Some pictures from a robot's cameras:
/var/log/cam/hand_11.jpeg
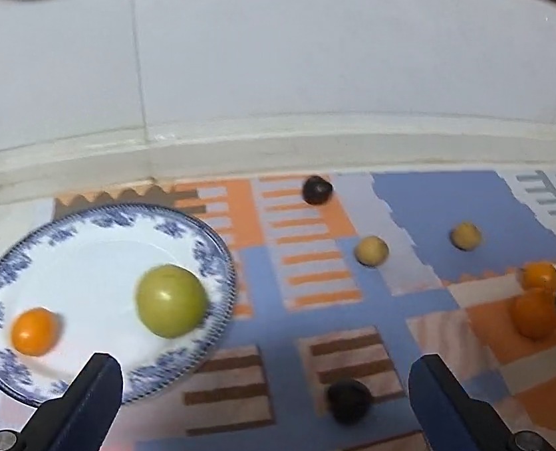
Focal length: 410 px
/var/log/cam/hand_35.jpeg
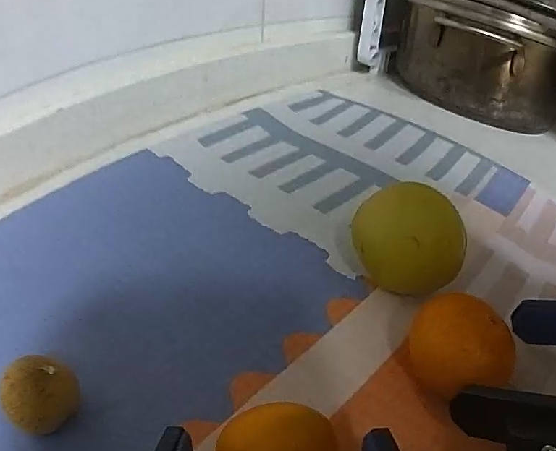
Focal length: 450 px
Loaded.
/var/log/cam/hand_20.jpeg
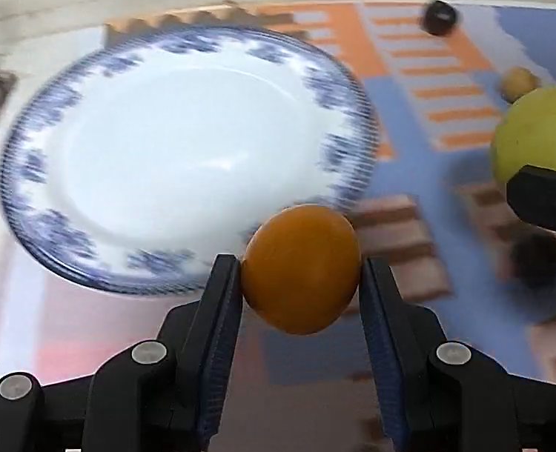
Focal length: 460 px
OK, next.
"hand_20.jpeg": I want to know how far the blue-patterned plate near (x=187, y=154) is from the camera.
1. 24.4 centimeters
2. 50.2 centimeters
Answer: 1
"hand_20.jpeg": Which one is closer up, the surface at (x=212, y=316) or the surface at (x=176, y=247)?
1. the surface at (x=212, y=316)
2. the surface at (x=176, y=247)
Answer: 1
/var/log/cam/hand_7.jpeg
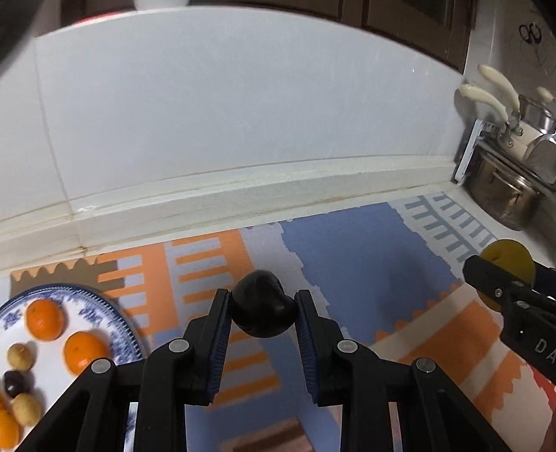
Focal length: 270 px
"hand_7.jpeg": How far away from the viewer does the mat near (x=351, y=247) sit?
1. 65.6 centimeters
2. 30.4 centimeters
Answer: 2
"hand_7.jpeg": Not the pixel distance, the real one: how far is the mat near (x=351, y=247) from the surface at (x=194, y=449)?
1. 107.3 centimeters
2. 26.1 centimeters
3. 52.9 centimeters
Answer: 2
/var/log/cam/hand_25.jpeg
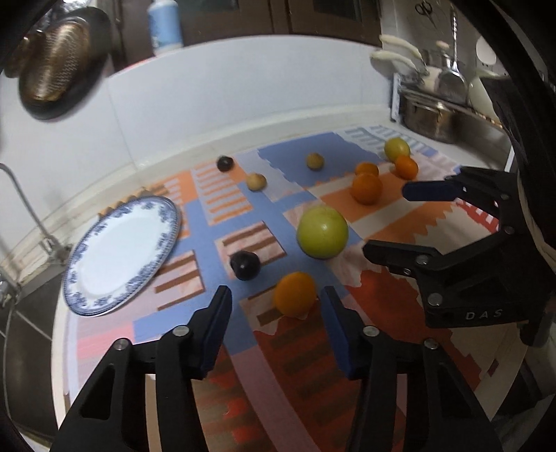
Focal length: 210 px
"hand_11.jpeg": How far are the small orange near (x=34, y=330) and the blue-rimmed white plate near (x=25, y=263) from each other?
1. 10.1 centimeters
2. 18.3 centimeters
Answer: 1
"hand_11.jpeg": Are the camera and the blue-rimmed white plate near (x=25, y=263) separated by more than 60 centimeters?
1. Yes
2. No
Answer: 2
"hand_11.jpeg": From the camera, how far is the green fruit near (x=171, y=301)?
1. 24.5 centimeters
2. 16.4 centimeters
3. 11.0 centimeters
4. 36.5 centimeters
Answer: 1
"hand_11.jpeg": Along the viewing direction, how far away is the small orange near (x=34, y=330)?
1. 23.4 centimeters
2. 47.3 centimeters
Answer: 1
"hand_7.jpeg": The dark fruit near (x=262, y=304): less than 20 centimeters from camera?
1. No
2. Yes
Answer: 2
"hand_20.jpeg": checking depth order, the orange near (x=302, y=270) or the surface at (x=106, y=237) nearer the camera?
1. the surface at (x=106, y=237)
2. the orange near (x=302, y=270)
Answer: 2
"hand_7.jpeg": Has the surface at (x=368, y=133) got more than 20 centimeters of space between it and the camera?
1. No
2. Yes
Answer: 2
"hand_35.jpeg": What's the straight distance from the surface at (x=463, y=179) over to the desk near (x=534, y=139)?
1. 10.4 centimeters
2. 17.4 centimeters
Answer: 2
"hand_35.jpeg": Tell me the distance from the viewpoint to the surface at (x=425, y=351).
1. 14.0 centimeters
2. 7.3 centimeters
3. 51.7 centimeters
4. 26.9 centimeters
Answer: 1
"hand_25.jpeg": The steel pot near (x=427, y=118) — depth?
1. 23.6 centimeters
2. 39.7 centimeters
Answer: 2
